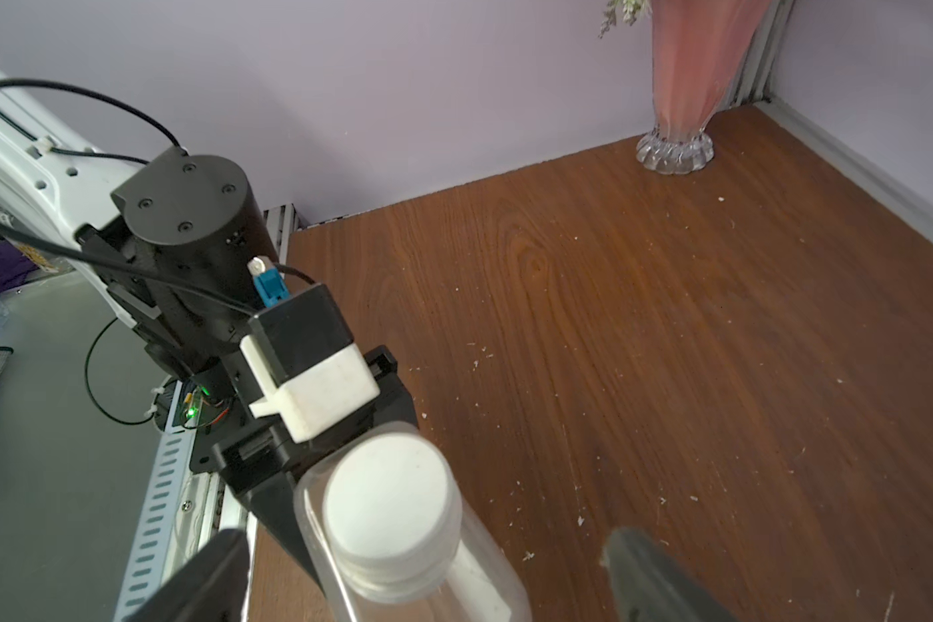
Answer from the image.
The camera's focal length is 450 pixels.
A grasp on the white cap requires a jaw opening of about 3.6 cm.
